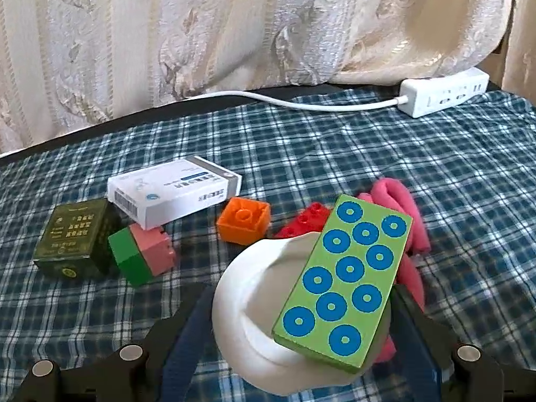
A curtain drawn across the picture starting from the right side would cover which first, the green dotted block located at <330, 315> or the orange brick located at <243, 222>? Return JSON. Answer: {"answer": "the green dotted block"}
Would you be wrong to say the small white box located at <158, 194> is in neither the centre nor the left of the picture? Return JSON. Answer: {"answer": "yes"}
